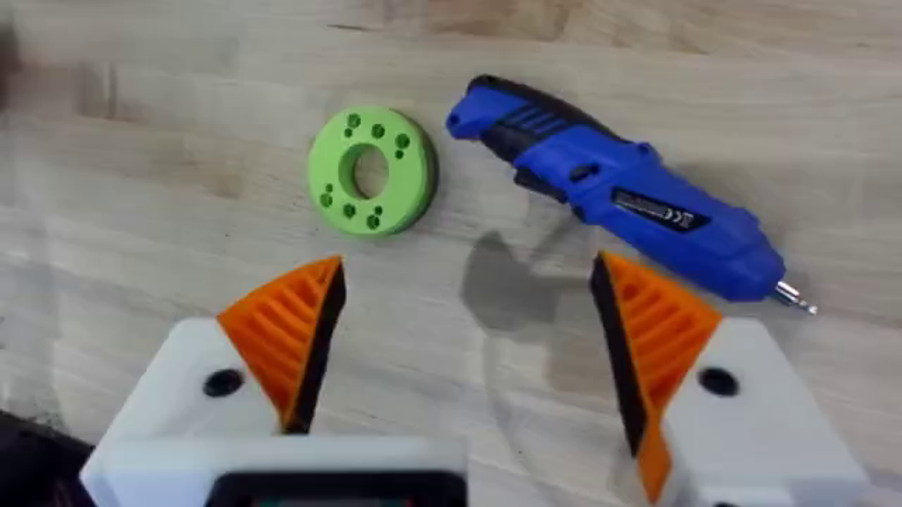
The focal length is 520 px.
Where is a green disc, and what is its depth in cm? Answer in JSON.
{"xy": [364, 127], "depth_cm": 34.4}
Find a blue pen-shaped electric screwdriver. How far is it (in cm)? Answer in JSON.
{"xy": [599, 171], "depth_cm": 28.0}
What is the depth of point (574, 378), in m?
0.33
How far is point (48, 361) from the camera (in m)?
0.47
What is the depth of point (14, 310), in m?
0.48
